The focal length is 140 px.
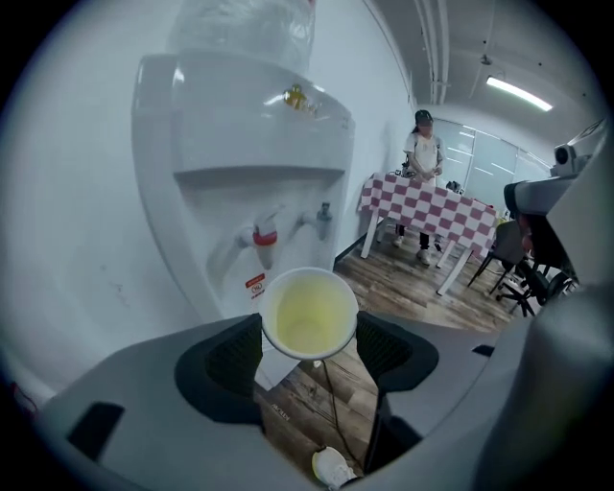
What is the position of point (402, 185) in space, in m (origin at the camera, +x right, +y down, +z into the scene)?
(0.637, -0.403, 0.833)

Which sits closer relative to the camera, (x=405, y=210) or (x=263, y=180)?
(x=263, y=180)

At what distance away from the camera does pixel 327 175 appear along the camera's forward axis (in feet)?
0.695

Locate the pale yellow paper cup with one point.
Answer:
[309,315]

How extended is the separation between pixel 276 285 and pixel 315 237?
0.651 feet

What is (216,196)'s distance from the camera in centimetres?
10.9

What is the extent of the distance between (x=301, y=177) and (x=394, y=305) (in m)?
1.011

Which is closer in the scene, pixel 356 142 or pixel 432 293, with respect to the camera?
pixel 356 142

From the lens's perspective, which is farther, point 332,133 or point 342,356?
point 342,356

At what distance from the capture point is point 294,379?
18.31 inches

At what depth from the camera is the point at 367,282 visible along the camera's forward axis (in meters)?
1.009

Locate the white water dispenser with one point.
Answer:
(240, 144)

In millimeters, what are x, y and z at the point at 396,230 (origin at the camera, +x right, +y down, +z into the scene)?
(1075, -178, 1587)

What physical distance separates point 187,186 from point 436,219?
114.9 centimetres

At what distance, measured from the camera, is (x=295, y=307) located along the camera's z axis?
0.101m

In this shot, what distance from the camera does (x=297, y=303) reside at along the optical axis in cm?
10.1

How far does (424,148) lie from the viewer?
0.987m

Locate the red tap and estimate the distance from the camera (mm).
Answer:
(264, 240), 137 mm

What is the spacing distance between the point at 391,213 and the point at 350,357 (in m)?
0.942

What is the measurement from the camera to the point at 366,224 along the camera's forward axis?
1.394 metres
